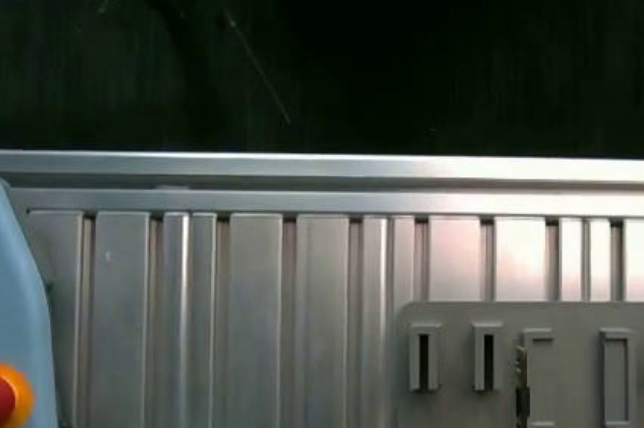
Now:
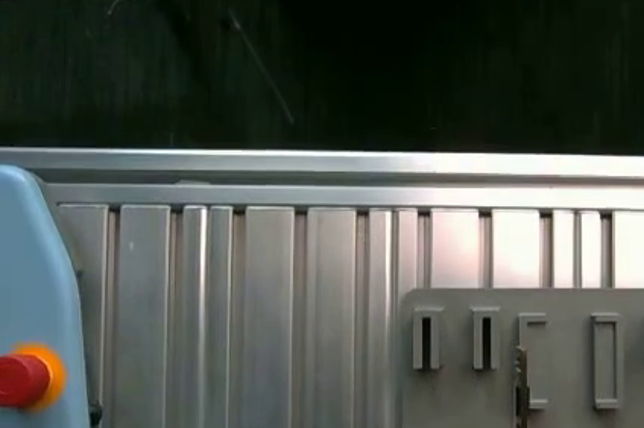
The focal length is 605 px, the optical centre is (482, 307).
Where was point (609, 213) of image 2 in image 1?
[620, 221]
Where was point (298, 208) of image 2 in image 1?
[286, 215]
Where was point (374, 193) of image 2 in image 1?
[368, 199]
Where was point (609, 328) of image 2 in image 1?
[620, 345]
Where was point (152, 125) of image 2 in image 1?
[146, 125]
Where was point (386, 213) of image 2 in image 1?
[381, 220]
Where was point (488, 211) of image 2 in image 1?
[490, 219]
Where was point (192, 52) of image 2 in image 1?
[186, 51]
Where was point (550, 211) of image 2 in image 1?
[557, 219]
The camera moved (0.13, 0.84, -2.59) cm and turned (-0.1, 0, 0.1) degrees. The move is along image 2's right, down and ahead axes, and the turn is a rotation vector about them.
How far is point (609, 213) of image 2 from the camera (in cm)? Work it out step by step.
Same point in image 1: (620, 221)
Lens distortion: small
With the camera's turn undone = (620, 221) rotated by (0.1, 0, -0.1) degrees = (620, 220)
Parallax in x = 620 - 609 = 11 px
Pixels from centre = 620 - 482 = 138 px
Depth = (focal length · move right - pixels from centre · move ahead) / parallax = (605 · 0.13 - 138 · (-2.59)) / 11 = (78.65 - (-357.42)) / 11 = 436.07 / 11 = 39.6 cm
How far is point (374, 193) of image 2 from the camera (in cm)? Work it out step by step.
Same point in image 1: (368, 199)
Lens distortion: small
With the camera's turn undone = (368, 199) rotated by (0.1, 0, -0.1) degrees = (368, 198)
Parallax in x = 368 - 374 = -6 px, too small to triangulate
Estimated depth ≈ 38.4 cm
